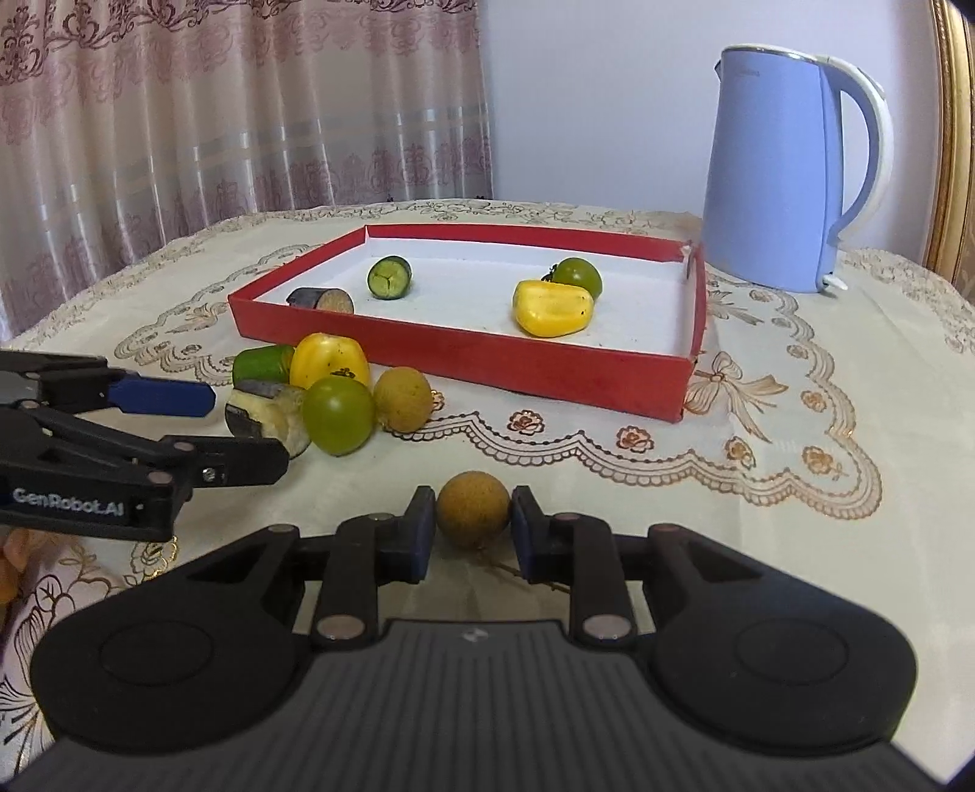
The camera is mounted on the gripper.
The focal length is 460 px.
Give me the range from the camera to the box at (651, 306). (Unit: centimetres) Looking through the camera, the box at (651, 306) is about 30.6cm away.
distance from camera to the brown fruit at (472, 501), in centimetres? In this image, the depth of the brown fruit at (472, 501) is roughly 13.3cm.
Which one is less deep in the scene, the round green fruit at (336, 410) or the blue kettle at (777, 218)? Between the round green fruit at (336, 410) and the blue kettle at (777, 218), the one more in the foreground is the round green fruit.
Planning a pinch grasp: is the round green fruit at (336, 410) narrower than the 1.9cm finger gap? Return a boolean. False
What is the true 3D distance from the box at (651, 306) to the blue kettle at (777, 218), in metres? The segment joining the box at (651, 306) and the blue kettle at (777, 218) has a length of 0.175m.
